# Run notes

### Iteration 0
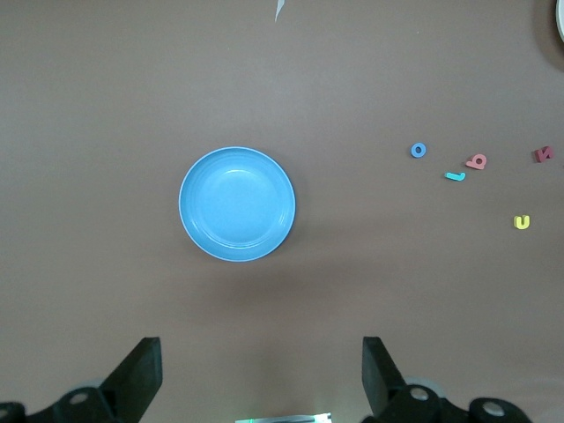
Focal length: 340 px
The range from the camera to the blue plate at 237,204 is 60 cm.

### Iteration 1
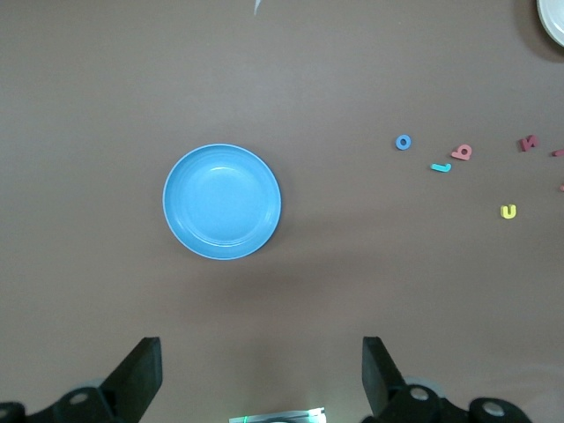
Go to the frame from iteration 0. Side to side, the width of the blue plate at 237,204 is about 20 cm.
